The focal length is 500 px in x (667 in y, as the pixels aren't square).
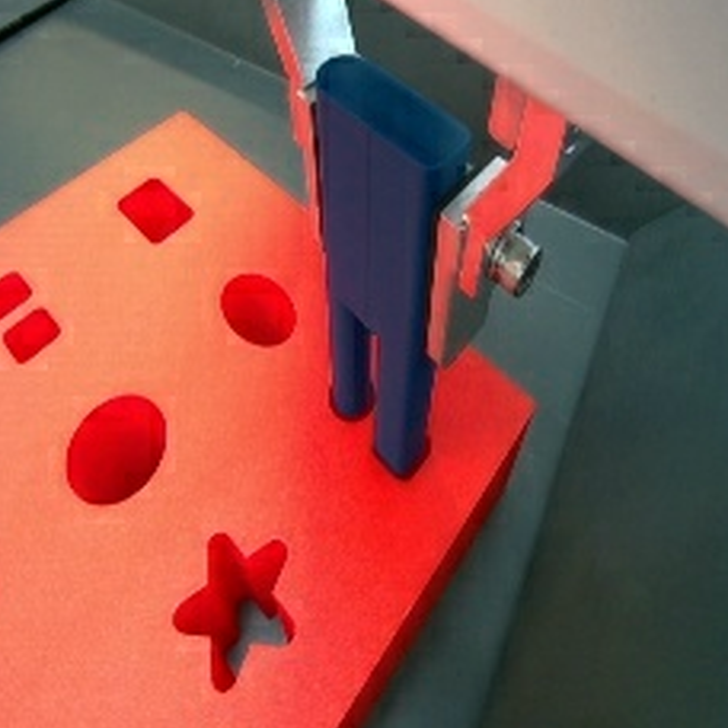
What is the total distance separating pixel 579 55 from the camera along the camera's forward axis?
0.067m

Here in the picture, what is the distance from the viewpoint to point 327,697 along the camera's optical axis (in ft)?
0.475

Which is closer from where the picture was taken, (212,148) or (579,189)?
(212,148)

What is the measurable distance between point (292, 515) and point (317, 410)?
34 mm

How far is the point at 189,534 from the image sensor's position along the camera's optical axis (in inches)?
6.59

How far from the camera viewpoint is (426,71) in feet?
1.077

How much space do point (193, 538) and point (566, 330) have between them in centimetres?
21.1

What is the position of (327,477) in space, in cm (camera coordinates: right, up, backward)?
(-1.3, -3.0, -17.8)

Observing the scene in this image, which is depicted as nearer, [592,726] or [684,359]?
[592,726]

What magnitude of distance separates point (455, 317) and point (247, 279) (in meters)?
0.124

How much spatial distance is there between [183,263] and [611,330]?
0.218 metres

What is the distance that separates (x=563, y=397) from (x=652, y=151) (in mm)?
203

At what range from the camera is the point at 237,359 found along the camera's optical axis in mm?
202

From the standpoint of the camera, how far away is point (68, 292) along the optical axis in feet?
0.715

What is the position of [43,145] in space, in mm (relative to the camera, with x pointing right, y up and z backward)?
(-225, 115, -350)

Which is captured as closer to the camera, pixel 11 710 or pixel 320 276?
pixel 11 710

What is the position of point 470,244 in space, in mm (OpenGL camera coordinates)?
(24, 20, -112)

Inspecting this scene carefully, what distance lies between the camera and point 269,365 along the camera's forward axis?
0.201 meters

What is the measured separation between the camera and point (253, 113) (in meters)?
0.371

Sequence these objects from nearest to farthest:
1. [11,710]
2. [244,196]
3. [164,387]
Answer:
[11,710], [164,387], [244,196]

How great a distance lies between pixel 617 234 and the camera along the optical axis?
0.312m

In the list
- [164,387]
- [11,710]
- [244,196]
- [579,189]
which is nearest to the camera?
[11,710]

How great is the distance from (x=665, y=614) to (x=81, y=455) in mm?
208
